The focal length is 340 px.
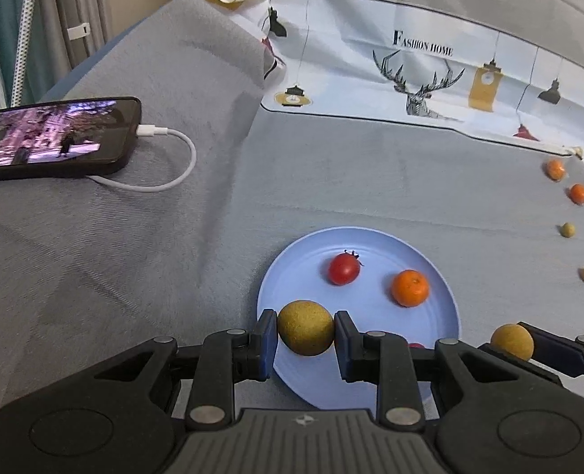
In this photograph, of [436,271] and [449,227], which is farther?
[449,227]

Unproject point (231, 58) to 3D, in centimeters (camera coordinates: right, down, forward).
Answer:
(-7.5, -21.6, 36.0)

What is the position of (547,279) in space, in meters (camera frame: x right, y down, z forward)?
(0.359, 0.060, 0.367)

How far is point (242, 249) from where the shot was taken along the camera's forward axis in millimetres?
344

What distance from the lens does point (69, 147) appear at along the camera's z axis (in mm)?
187

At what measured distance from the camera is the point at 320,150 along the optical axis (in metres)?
0.469

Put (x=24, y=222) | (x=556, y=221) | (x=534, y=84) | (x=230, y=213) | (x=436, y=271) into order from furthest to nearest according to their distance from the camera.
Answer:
(x=534, y=84), (x=556, y=221), (x=230, y=213), (x=436, y=271), (x=24, y=222)

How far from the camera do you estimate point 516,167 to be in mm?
500

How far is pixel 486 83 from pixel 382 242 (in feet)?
1.577

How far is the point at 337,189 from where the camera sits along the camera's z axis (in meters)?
0.427

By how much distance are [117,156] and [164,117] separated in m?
0.088

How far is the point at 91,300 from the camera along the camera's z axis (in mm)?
172

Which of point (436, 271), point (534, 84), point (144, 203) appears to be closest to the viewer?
point (144, 203)

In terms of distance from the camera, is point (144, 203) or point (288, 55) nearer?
point (144, 203)

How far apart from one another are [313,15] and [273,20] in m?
0.073

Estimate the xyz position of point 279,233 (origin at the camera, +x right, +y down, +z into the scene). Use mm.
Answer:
(-14, -3, 369)

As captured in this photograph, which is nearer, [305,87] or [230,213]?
[230,213]

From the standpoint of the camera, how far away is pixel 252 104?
1.345 ft

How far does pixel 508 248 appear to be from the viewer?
1.291 ft

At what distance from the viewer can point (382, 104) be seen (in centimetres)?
56.4

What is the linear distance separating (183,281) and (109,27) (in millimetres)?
881

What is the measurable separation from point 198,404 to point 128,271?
17.0 centimetres

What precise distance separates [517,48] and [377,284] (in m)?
0.580
